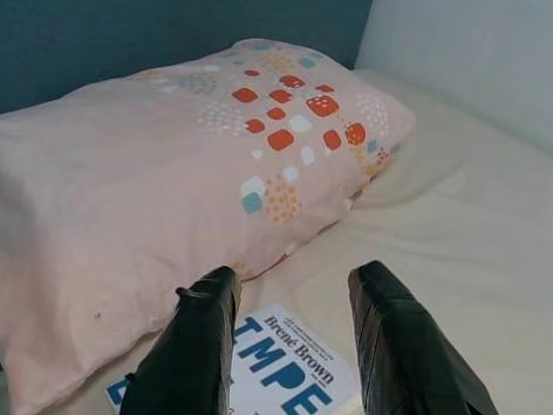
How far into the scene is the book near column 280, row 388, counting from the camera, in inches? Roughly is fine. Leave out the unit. 17
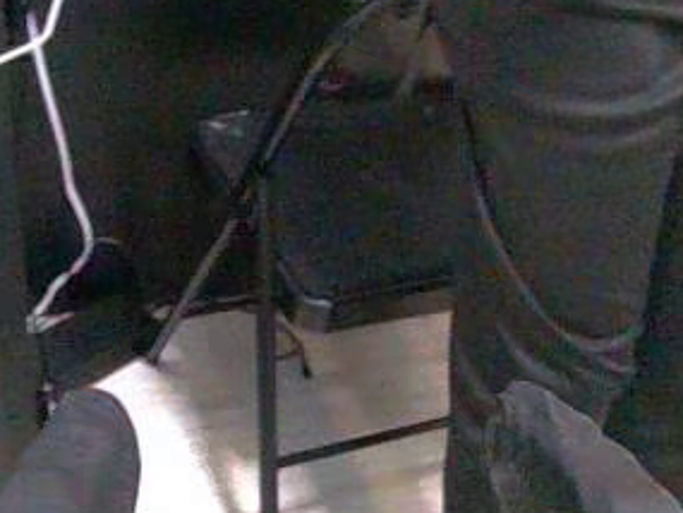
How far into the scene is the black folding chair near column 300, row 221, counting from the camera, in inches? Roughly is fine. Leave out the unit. 39
